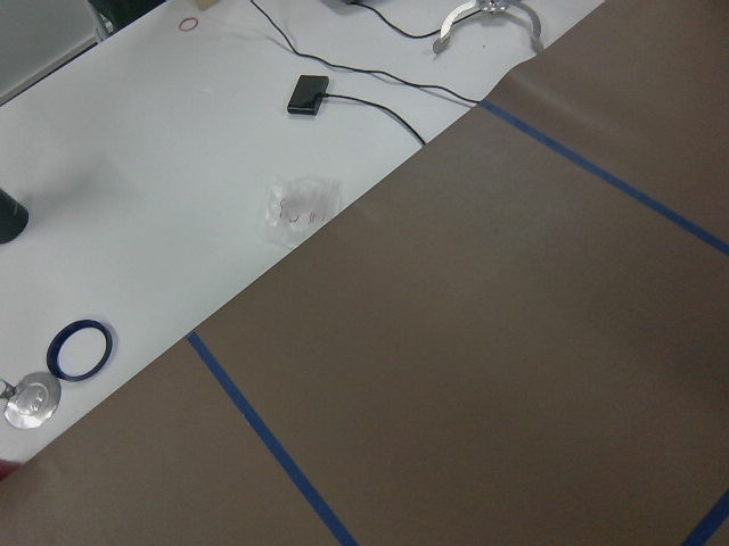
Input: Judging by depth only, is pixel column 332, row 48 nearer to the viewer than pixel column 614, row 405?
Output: no
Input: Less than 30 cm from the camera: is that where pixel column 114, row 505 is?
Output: no
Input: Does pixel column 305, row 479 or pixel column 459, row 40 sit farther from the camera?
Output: pixel column 459, row 40
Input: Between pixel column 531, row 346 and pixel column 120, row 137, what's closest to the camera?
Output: pixel column 531, row 346
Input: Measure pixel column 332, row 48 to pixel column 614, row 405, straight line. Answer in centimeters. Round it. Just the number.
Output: 58
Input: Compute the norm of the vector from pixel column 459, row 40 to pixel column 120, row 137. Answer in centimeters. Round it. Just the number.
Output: 48
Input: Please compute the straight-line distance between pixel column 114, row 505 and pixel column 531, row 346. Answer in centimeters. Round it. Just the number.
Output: 35
